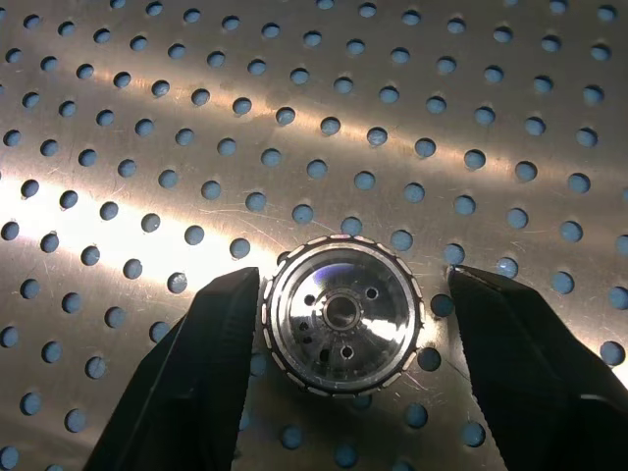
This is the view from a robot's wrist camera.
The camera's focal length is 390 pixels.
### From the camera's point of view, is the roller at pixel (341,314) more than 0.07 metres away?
yes

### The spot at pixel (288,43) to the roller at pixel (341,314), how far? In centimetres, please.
10.1 centimetres

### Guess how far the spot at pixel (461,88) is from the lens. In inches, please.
5.2 inches

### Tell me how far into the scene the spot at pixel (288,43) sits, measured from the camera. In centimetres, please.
14.3 centimetres

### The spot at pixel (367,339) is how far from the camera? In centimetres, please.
10.1 centimetres

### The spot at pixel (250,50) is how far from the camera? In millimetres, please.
144 millimetres

